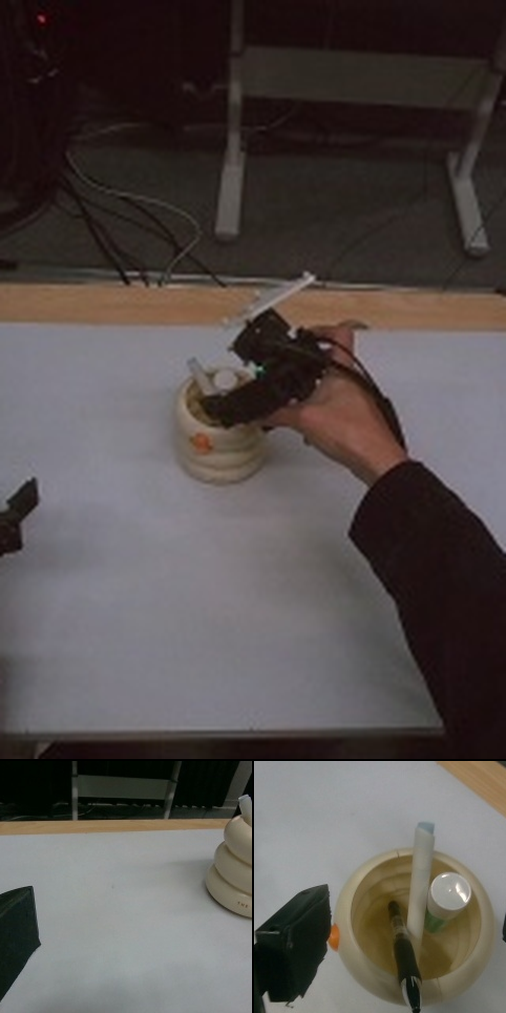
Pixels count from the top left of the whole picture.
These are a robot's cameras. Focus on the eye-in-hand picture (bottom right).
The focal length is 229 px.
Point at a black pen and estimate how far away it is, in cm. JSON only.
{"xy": [403, 954], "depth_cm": 12.5}
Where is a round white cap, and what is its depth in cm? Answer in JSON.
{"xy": [448, 891], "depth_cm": 14.1}
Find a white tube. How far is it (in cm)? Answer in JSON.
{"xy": [421, 882], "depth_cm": 14.6}
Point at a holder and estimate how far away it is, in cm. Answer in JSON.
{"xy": [465, 968], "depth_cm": 12.4}
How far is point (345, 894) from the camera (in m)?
0.14
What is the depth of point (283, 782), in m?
0.32
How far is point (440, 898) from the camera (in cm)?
14.0
